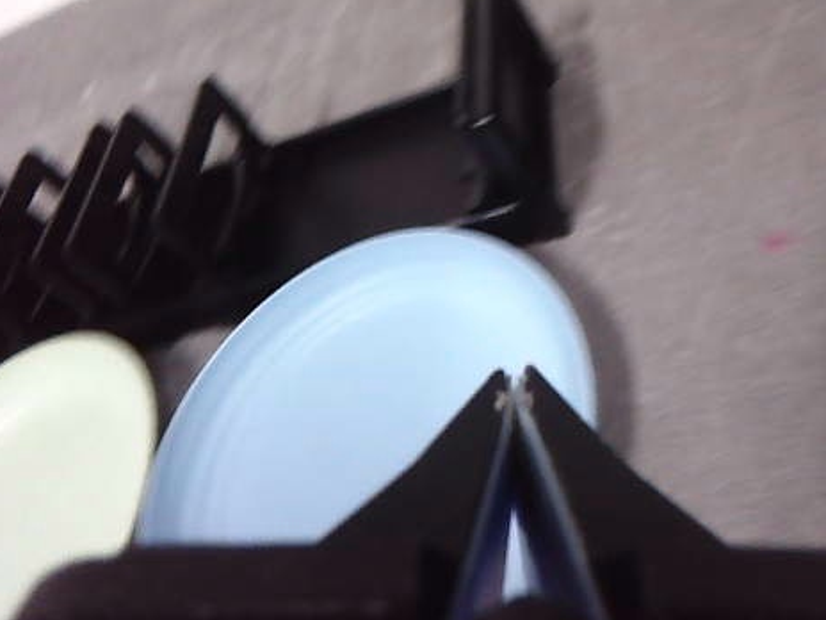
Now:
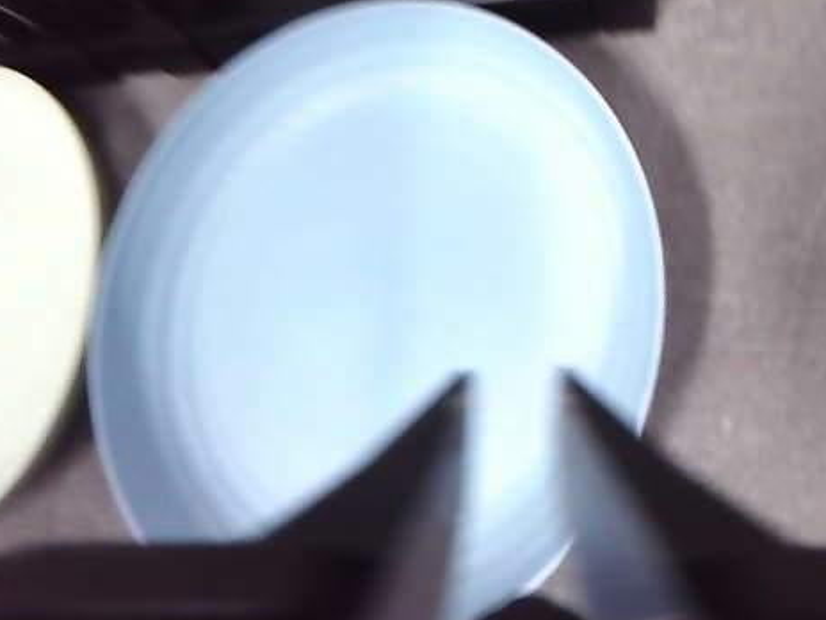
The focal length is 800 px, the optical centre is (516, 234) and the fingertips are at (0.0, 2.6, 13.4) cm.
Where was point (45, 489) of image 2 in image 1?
out of view
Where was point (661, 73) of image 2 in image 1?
[579, 260]
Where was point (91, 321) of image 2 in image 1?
[141, 509]
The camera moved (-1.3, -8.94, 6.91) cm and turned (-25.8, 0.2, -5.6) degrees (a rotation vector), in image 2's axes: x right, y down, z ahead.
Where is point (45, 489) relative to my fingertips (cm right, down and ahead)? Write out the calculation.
Match in image 1: out of view, so can't triangulate
Depth by eye ≈ 31.2 cm
Right of the camera ≈ -18.2 cm
Down from the camera ≈ 9.9 cm
Offset = (right, down, depth) - fingertips = (-18.2, 9.9, 31.2) - (0.0, 2.6, 13.4) = (-18.2, 7.3, 17.8) cm
Between the fingers? no
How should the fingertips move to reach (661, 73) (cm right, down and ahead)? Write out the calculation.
Match in image 1: (579, 260)
Lens distortion: small
Corrected for the turn = (579, 260) rotated by (25.8, -0.2, 5.6) degrees = (598, -114)
Shift in y = -114 - 73 = -187 px
Pixels from centre = -114 - 234 = -348 px
Depth = (focal length · move down - pixels from centre · move ahead) / shift = (800 · (-8.94) - (-348) · 6.91) / (-187) = (-7152 - (-2404.68)) / (-187) = -4747.32 / (-187) = 25.4 cm
Right of the camera = (x - centre x) · depth / focal length = (661 - 516) · 25.4 / 800 = 4.6 cm
Down from the camera = (y - centre y) · depth / focal length = (73 - 234) · 25.4 / 800 = -5.1 cm
Offset = (right, down, depth) - fingertips = (4.6, -5.1, 25.4) - (0.0, 2.6, 13.4) = (4.6, -7.7, 12.0) cm
Between the fingers? no
